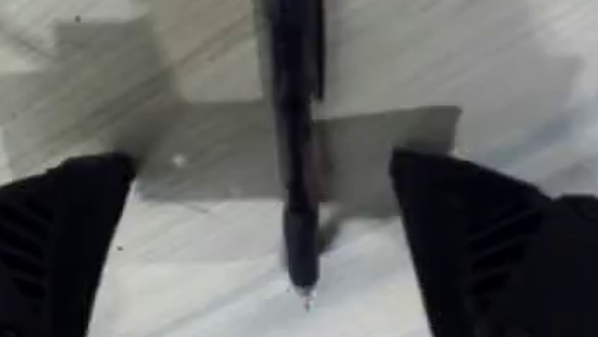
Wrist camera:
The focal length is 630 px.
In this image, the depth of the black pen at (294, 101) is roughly 183 mm.
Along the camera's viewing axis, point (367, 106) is 198 mm out.
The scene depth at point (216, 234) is 224 mm.
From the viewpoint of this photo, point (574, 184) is 226 mm away.
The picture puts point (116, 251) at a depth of 224 mm.
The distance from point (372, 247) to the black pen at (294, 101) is 76 mm.
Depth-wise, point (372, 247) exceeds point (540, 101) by 31 mm.
